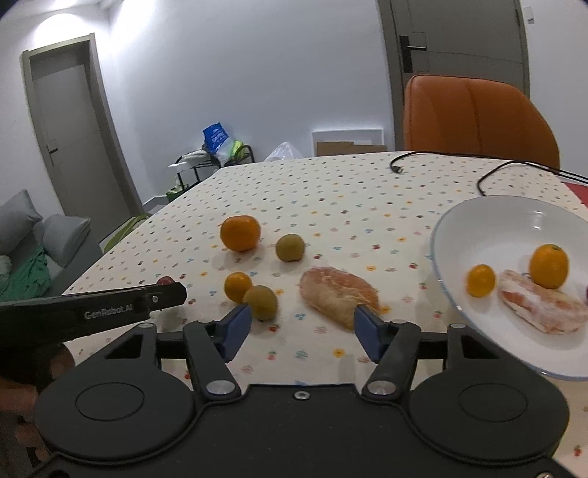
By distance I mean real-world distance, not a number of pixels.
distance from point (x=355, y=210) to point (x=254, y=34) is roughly 175 cm
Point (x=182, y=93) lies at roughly 180 cm from the camera.
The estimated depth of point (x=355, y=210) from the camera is 32 cm.
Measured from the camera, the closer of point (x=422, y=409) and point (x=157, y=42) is point (x=422, y=409).
